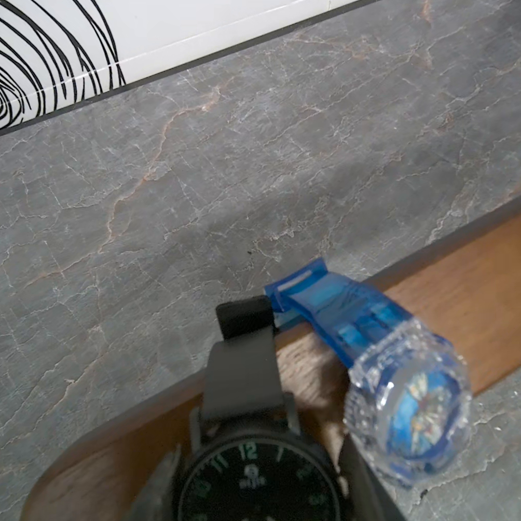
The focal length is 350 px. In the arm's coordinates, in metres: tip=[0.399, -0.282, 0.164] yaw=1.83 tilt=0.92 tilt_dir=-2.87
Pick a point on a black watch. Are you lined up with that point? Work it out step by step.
Black watch: pixel (258, 497)
Where the gripper would land if lowered straight down: (260, 465)
Offset right in the picture ≈ 0.000 m
Offset up in the picture ≈ -0.005 m
Picture right, in the arm's axes = (cos(yaw), sin(yaw)) = (cos(1.83), sin(1.83)) = (-0.256, 0.967)
Picture up, in the arm's axes = (-sin(yaw), cos(yaw)) = (-0.967, -0.256)
Move = offset right · picture right + offset up · picture up = 0.000 · (-0.256, 0.967) + (-0.005) · (-0.967, -0.256) = (0.005, 0.001) m
New position = tip + move = (0.399, -0.282) + (0.005, 0.001) = (0.404, -0.281) m
Distance to move = √(0.005² + 0.001²) = 0.005 m
Lined up (within 0.02 m)? 0.005 < 0.02, so yes
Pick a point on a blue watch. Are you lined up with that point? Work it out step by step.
Blue watch: pixel (409, 411)
Where the gripper would land if lowered straight down: (260, 465)
Offset right in the picture ≈ 0.040 m
Offset up in the picture ≈ 0.012 m
Picture right, in the arm's axes = (cos(yaw), sin(yaw)) = (cos(1.83), sin(1.83)) = (-0.256, 0.967)
Picture up, in the arm's axes = (-sin(yaw), cos(yaw)) = (-0.967, -0.256)
Move = offset right · picture right + offset up · picture up = 0.040 · (-0.256, 0.967) + 0.012 · (-0.967, -0.256) = (-0.022, 0.036) m
New position = tip + move = (0.399, -0.282) + (-0.022, 0.036) = (0.377, -0.246) m
Distance to move = √((-0.022)² + 0.036²) = 0.042 m
Lined up (within 0.02 m)? 0.042 ≥ 0.02, so no
